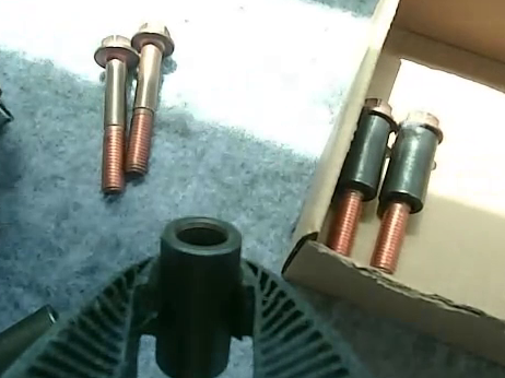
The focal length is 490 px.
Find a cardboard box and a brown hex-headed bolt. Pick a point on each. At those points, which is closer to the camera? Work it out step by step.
Cardboard box: pixel (465, 49), depth ~ 25.4 cm
Brown hex-headed bolt: pixel (403, 189), depth ~ 19.6 cm
Depths: 19.6 < 25.4
Answer: brown hex-headed bolt
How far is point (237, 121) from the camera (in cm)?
22.7
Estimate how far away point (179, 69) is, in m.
0.237
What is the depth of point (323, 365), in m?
0.086
